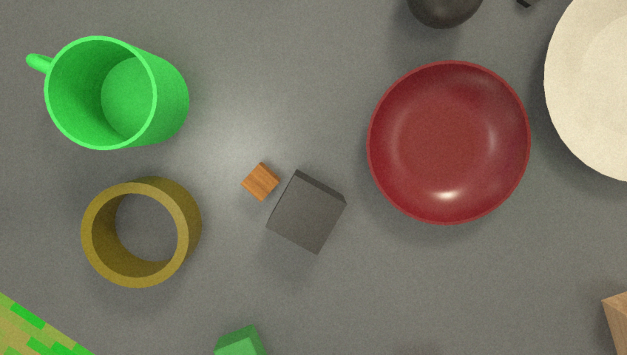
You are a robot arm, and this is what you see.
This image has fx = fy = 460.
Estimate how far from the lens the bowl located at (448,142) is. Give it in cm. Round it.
43
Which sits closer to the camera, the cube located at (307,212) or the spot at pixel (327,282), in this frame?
cube located at (307,212)
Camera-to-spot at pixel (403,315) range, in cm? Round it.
46
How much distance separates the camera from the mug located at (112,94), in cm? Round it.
43
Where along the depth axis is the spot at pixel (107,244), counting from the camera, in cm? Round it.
43
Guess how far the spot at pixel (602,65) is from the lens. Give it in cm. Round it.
43
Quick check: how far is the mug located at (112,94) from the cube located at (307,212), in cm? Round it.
22
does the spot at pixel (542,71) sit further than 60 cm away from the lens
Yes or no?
No
